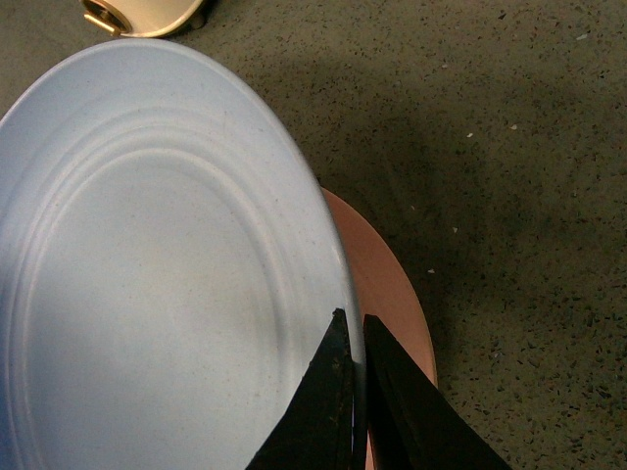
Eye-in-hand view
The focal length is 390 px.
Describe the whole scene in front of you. A pale bluish-white plate is held at its rim by your dark gripper fingers and fills much of the left side of the view. Behind it, a pinkish-orange round plate or dish is partly visible on a dark, speckled grey surface. At the top left, part of a cream-coloured object with a shiny gold-toned rim can be seen.
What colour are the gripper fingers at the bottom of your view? Black.
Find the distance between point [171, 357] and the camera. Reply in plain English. Its depth is about 14.0 cm.
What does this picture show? It shows a gripper with dark fingers at the rim of a pale plate, with a pinkish dish partly hidden behind it on a speckled grey surface.
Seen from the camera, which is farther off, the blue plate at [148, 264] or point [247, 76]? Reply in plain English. Point [247, 76] sits farther back.
